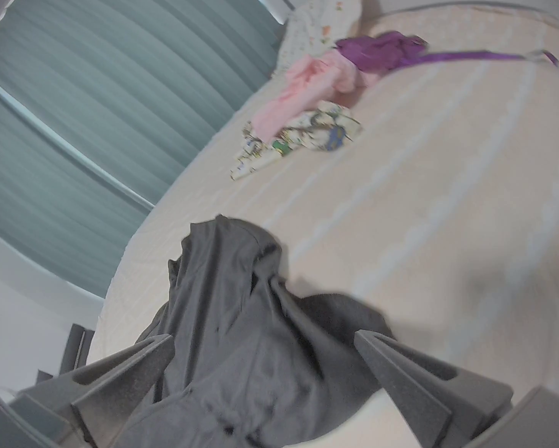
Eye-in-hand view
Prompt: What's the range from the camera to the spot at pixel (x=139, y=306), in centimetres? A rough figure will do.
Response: 42

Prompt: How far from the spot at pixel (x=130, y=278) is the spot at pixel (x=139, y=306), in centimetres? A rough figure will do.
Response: 33

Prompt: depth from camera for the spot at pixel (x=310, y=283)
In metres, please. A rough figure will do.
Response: 0.18

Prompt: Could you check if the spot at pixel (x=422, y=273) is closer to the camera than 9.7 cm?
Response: No.

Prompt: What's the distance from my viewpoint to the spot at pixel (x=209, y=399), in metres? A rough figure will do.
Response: 0.15

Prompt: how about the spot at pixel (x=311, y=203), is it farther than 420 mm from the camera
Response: No.

